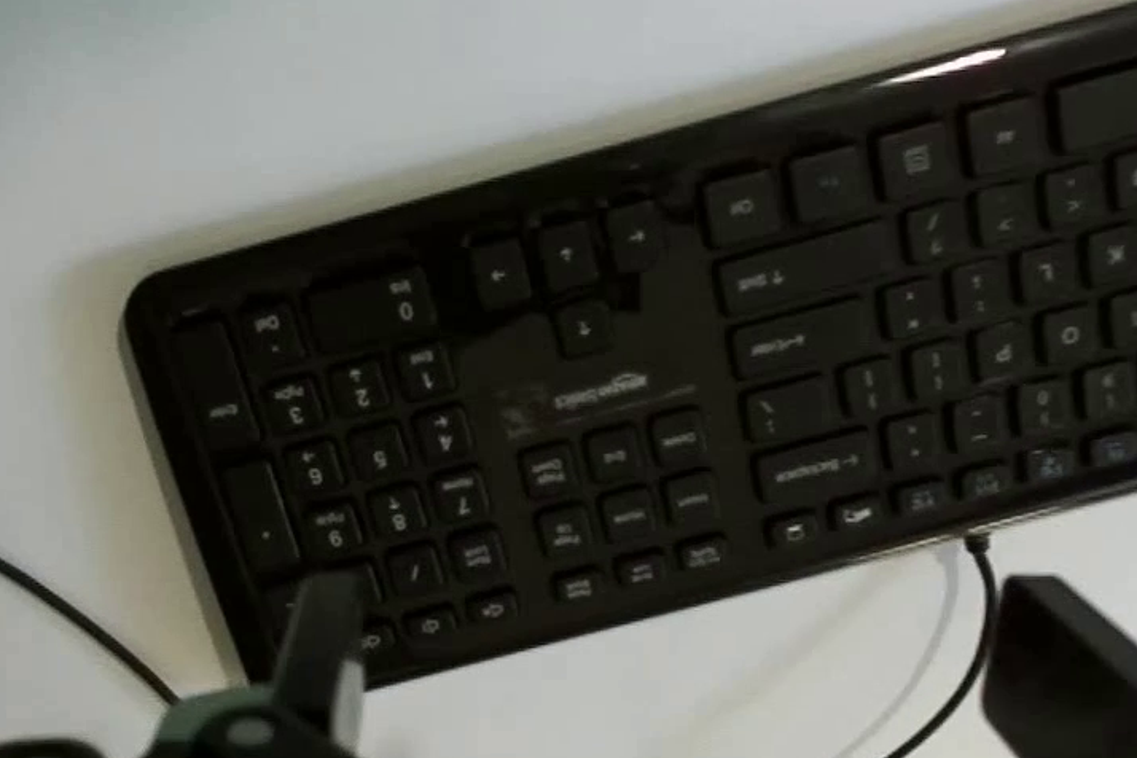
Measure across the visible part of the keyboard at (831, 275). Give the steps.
Real size ~ 13.5 cm
Edges: (784, 99), (905, 548)
Size in pixels = sqrt((905 - 784)**2 + (548 - 99)**2) = 465 px
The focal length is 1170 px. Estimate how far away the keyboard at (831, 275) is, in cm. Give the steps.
Distance from the camera = focal length * real size / size in pixels = 1170 * 13.5 / 465 = 34.0 cm
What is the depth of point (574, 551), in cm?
34.2
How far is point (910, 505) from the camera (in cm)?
34.0
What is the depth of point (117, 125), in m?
0.310
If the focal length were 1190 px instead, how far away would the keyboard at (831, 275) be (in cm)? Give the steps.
Distance from the camera = focal length * real size / size in pixels = 1190 * 13.5 / 465 = 34.5 cm
